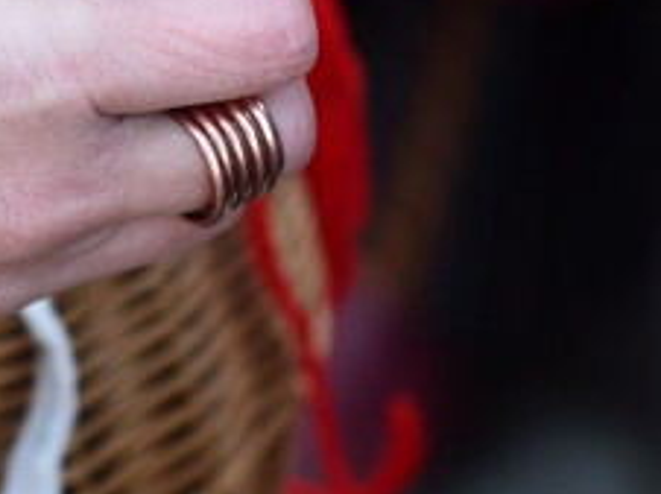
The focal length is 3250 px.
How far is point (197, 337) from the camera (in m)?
0.641
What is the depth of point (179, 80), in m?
0.534
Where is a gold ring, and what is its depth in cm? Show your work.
Position in the image: (235, 153)
Edge pixels: (232, 103), (238, 209)
Size in the image = √((238 - 232)² + (209 - 103)²) = 106 px
Actual size ≈ 1.8 cm
Distance = focal length · actual size / size in the image = 3250 · 1.8 / 106 = 55.2 cm
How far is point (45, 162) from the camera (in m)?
0.532
